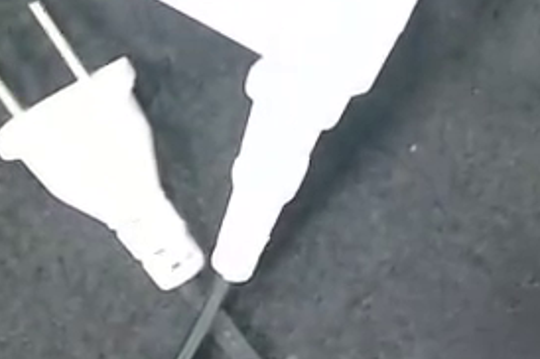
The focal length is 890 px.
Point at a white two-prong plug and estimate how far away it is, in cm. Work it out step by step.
Pixel: (89, 139)
Opposite edges: (32, 172), (150, 128)
Apparent span = sqrt((150 - 32)^2 + (172 - 128)^2) = 126 px
True span: about 2.2 cm
Distance = focal length * true span / apparent span = 890 * 2.2 / 126 = 15.5 cm
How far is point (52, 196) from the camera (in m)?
0.159
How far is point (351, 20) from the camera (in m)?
0.130
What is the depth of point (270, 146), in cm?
14.8
